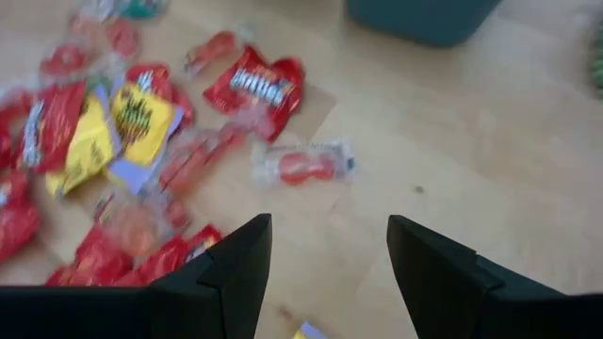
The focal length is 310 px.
Q: Identify whether the teal bin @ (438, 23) is left or right of the gripper in the image. Format: JSON
A: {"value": "right"}
Q: Tell me the sideways offset of the red packet @ (256, 81) relative to the end effector. Use cm. A rough figure will do. Format: JSON Count left as positive.
A: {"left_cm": 5}
Q: Per the end effector's camera, does it need to go up or down to point at the red packet @ (256, 81)? Format: JSON
A: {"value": "up"}
Q: How far must you still advance to be level with the red packet @ (256, 81)? Use cm. A rough figure will do. Format: JSON
A: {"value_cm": 17}
